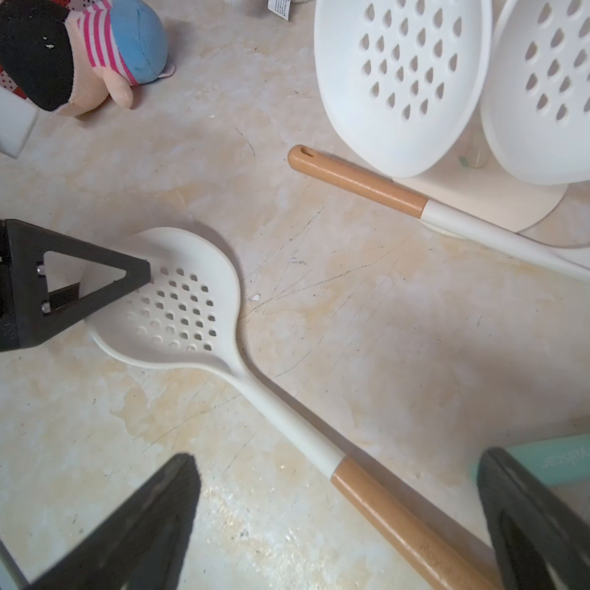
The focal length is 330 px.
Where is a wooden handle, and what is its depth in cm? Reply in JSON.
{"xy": [396, 521], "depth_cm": 19.2}
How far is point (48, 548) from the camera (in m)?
0.24
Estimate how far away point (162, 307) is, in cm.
27.9
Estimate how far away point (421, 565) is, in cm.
18.2
